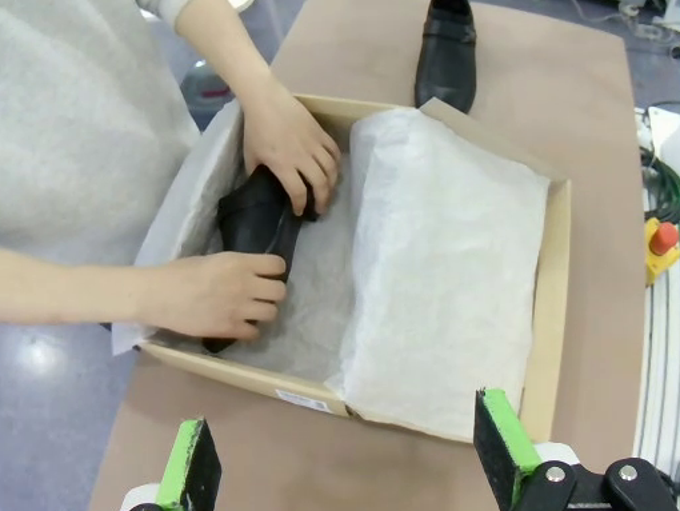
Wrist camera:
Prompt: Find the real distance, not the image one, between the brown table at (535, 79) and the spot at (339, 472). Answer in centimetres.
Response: ~63.3 cm

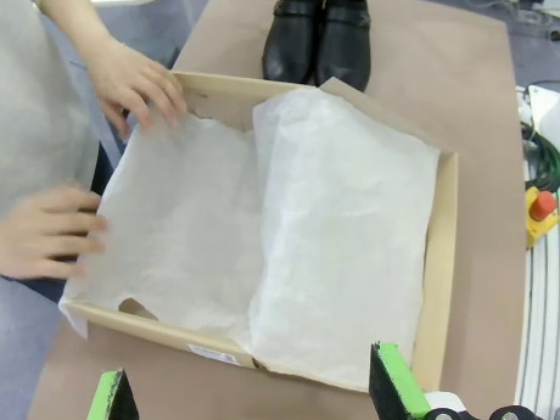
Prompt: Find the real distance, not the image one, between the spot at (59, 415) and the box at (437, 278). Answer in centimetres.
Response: ~51.0 cm

